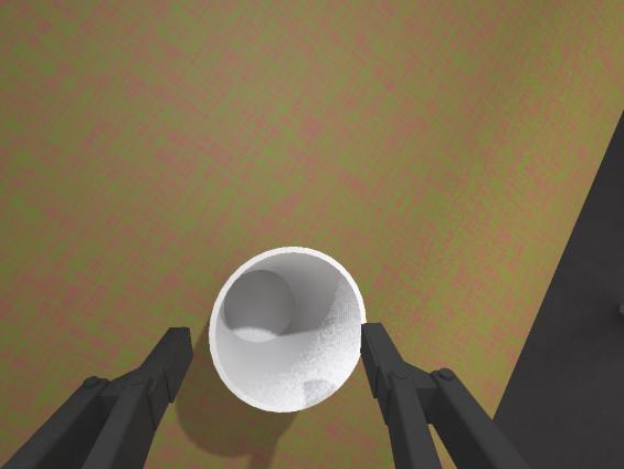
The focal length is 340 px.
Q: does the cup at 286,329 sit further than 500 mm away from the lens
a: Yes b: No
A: b
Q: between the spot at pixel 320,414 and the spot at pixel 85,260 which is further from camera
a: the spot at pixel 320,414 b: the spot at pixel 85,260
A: a
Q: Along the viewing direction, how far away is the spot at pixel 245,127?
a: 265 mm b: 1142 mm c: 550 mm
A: a
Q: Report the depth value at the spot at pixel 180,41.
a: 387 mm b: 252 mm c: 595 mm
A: b
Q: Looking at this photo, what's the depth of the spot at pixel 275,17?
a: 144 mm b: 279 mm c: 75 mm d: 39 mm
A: b
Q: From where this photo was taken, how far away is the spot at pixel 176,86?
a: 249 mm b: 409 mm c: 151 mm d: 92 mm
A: a
